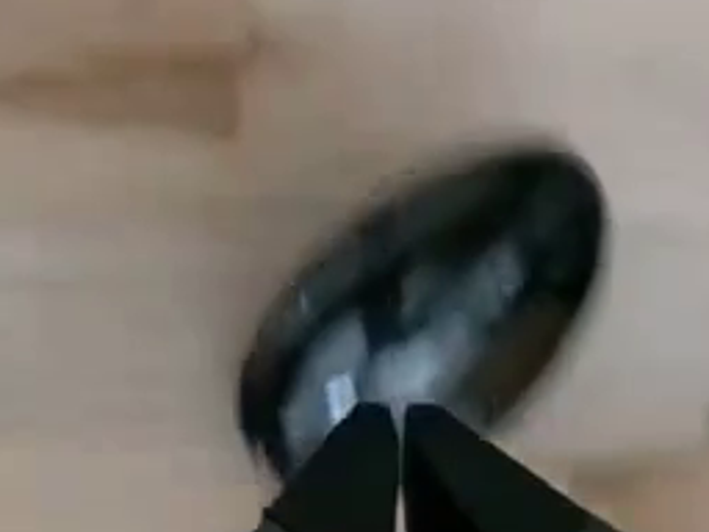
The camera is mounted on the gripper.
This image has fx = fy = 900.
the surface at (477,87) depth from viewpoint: 133 mm
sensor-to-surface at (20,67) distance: 115 mm
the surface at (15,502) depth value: 135 mm
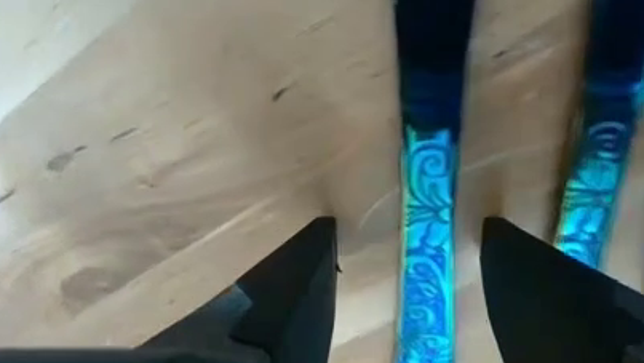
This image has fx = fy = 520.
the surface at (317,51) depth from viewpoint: 91 mm
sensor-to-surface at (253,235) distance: 115 mm
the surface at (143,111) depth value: 102 mm
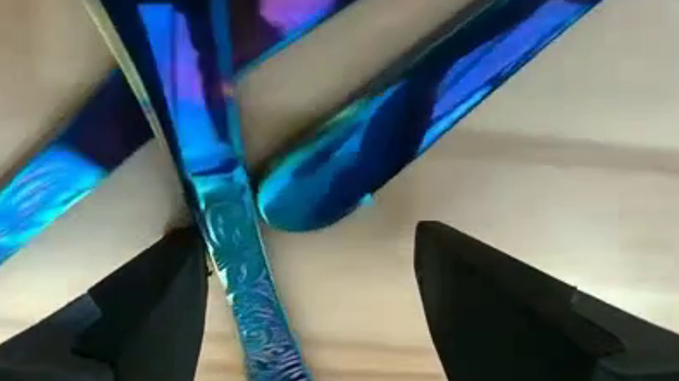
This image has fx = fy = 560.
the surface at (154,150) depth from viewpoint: 88 mm
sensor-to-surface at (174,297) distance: 77 mm
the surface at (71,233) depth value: 97 mm
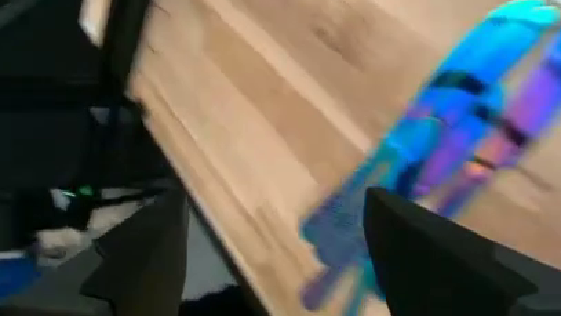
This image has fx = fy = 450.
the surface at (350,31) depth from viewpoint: 316 mm
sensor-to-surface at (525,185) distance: 252 mm
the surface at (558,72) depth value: 233 mm
